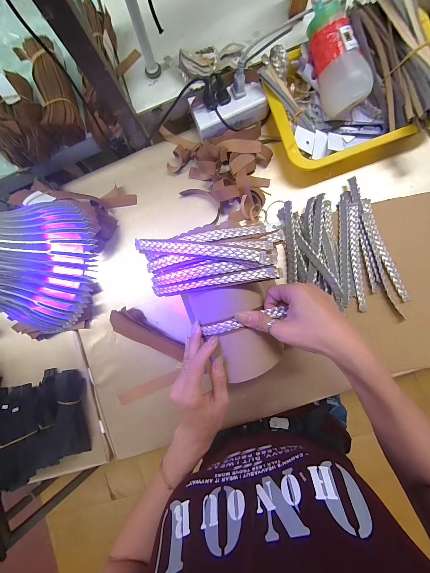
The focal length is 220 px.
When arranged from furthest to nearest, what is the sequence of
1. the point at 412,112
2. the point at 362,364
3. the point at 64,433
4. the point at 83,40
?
the point at 64,433 > the point at 412,112 > the point at 83,40 > the point at 362,364

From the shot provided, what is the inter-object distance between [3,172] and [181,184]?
34.7cm

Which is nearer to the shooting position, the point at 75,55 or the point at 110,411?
the point at 75,55

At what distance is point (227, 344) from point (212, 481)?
14.2 cm

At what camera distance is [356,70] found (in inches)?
12.41

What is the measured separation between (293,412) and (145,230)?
42.1 cm

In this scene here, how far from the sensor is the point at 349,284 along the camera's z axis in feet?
1.145

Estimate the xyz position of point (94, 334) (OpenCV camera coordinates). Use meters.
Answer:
(-0.228, 0.091, 0.413)

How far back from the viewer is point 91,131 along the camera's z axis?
1.296 feet

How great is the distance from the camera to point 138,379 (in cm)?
39.1

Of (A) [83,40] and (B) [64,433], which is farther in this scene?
(B) [64,433]

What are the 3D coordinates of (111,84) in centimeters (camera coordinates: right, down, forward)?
(-14.3, -27.9, 30.2)

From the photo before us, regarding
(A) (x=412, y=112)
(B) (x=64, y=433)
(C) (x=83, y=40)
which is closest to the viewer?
(C) (x=83, y=40)

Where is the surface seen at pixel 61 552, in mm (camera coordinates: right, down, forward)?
(-760, 1318, 1083)

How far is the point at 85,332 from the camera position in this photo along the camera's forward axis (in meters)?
0.415

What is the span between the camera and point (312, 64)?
341 millimetres

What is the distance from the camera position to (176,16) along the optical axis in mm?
371

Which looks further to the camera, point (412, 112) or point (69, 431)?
point (69, 431)

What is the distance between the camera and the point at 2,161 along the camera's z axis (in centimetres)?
41.0

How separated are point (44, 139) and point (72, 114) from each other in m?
0.066

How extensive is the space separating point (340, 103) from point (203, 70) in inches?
8.96

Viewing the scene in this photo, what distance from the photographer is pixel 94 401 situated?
409 mm

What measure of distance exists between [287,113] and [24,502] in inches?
63.17
